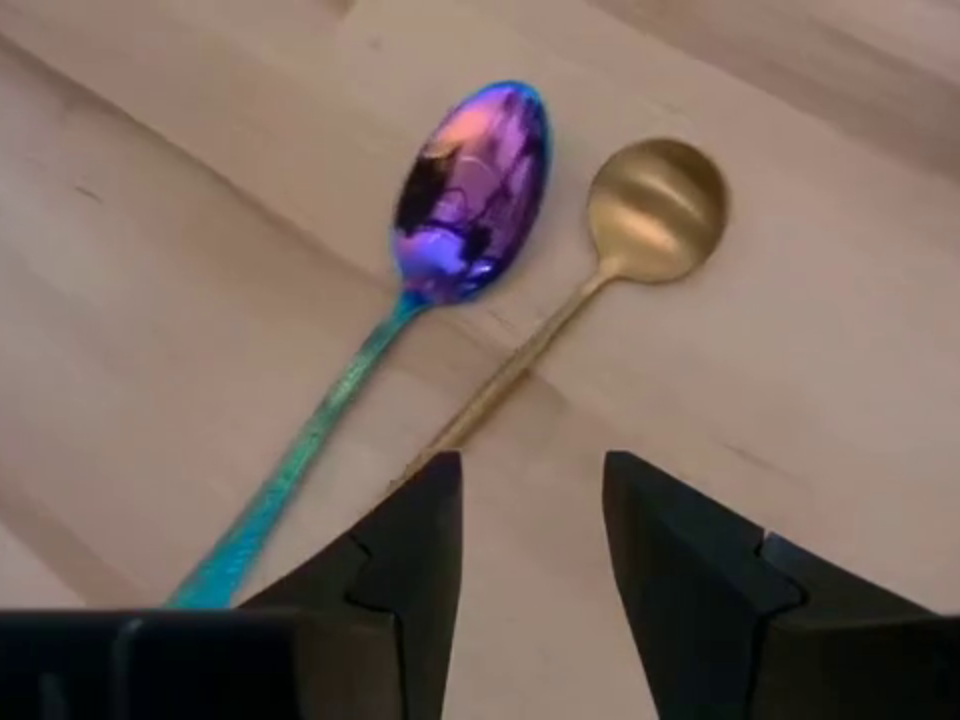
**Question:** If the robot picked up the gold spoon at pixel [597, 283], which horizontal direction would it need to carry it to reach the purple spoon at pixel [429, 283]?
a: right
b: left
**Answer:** b

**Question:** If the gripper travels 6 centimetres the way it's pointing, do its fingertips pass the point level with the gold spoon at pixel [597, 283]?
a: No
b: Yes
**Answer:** a

